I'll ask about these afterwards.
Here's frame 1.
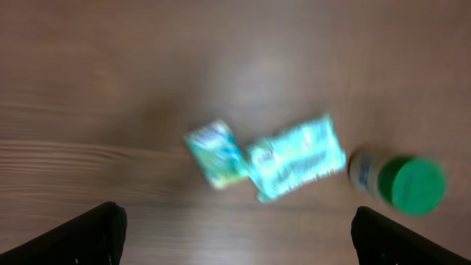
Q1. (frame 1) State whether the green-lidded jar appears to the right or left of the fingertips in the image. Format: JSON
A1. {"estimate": "right"}

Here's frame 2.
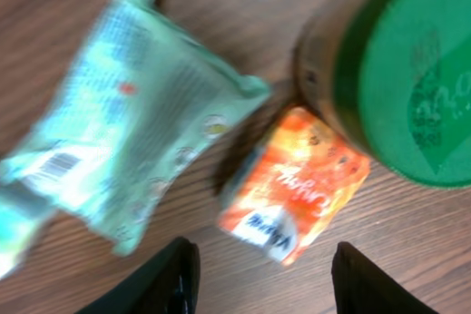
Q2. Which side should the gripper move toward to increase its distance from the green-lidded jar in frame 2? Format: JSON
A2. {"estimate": "left"}

